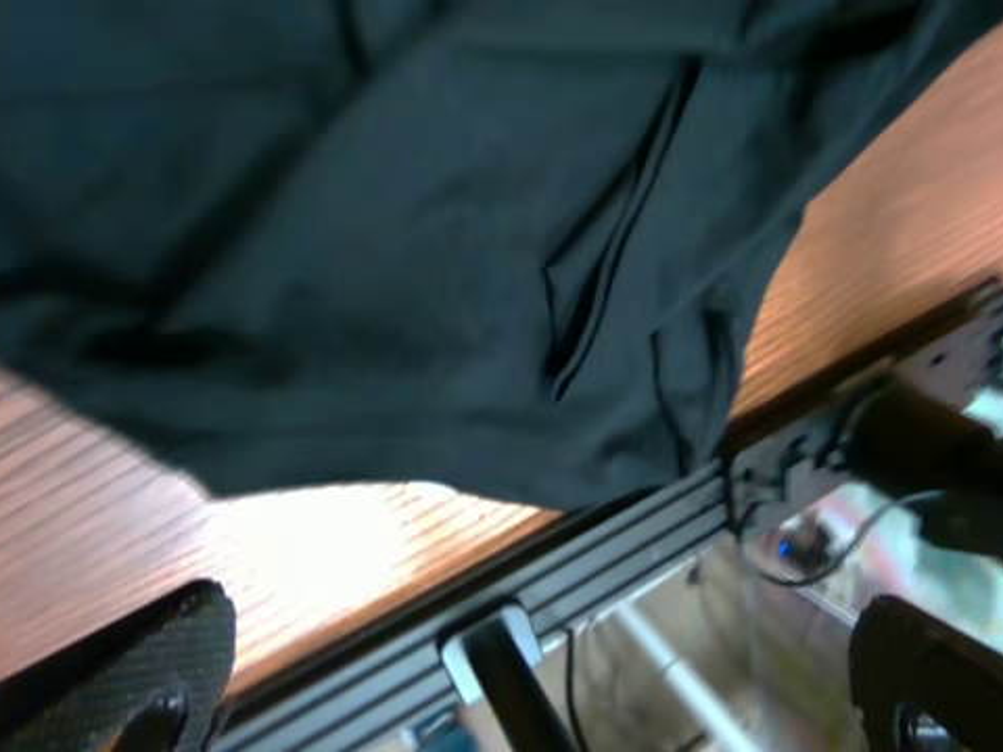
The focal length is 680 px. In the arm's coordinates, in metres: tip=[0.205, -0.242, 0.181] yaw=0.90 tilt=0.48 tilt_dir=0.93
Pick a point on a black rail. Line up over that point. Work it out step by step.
Black rail: pixel (671, 548)
Where the gripper would land: (309, 273)
Offset right in the picture ≈ 0.170 m
Offset up in the picture ≈ -0.178 m
Picture right, in the arm's axes = (cos(yaw), sin(yaw)) = (cos(0.90), sin(0.90)) = (0.622, 0.783)
Picture up, in the arm's axes = (-sin(yaw), cos(yaw)) = (-0.783, 0.622)
Move = offset right · picture right + offset up · picture up = 0.170 · (0.622, 0.783) + (-0.178) · (-0.783, 0.622) = (0.245, 0.022) m
Goal = tip + move = (0.205, -0.242) + (0.245, 0.022) = (0.450, -0.220) m
Distance to move = √(0.245² + 0.022²) = 0.246 m
Lined up before moving (within 0.02 m)? 0.246 ≥ 0.02, so no
